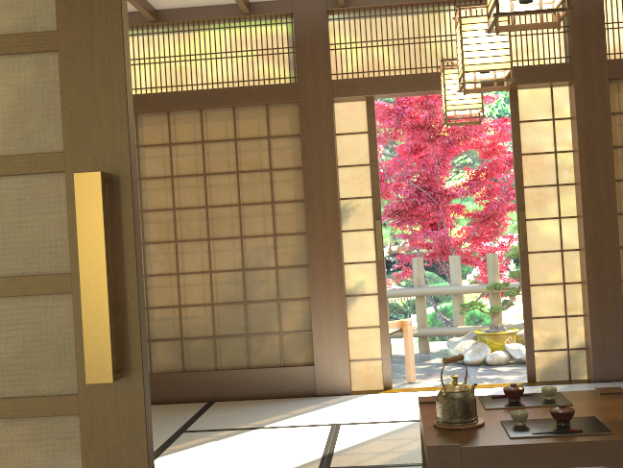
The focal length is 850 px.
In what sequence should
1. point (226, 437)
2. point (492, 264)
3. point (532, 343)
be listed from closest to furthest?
1. point (226, 437)
2. point (532, 343)
3. point (492, 264)

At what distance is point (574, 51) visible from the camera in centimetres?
622

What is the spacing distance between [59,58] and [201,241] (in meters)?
5.33

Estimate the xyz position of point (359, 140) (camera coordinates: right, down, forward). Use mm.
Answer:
(372, -720, 6567)

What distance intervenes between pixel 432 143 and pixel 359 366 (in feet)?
11.0

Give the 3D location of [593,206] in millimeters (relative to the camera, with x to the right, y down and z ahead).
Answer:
(2076, -205, 6206)

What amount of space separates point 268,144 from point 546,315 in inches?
98.0

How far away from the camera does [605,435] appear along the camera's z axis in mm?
3282

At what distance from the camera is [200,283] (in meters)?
6.57

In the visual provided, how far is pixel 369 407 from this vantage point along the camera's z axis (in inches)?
229

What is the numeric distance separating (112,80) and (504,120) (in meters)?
8.63

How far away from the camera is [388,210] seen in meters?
9.61

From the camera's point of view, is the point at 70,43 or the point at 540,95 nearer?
the point at 70,43

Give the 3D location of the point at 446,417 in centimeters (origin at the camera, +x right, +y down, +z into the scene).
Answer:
(57, 77, 358)

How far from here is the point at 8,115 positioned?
129 centimetres

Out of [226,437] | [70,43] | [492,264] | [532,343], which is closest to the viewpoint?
[70,43]

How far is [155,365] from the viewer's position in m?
6.60

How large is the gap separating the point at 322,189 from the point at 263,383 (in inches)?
60.4

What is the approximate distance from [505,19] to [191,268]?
3.59 m

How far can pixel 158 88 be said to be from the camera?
6600mm

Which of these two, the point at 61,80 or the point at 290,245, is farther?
the point at 290,245

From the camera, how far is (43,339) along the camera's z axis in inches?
50.4
